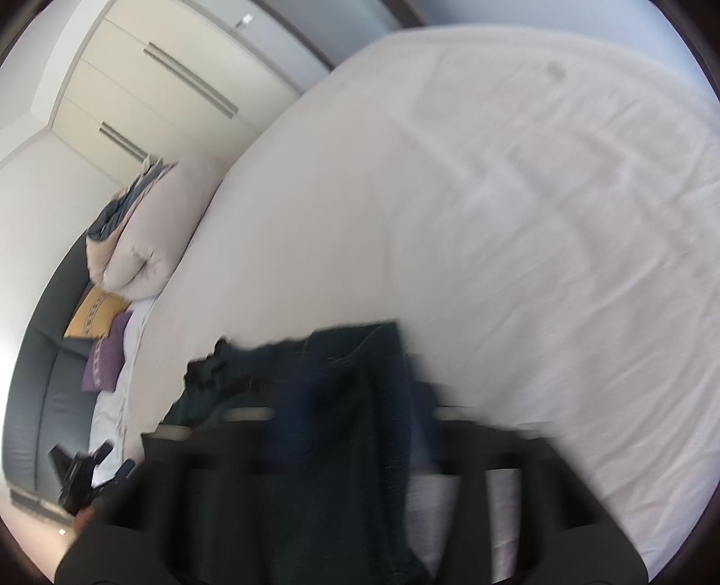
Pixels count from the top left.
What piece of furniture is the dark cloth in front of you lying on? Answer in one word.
Bed

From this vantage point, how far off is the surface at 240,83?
approx. 1.29 m

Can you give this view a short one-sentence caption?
A dark piece of fabric lies on a bed with a pale sheet, with a rolled duvet and colourful cushions in the background.

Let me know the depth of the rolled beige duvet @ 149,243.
approx. 0.69 m

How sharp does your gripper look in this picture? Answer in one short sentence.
My gripper looks blurry at the bottom of the picture.

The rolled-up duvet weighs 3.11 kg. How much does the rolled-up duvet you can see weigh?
The rolled-up duvet weighs 3.11 kg.

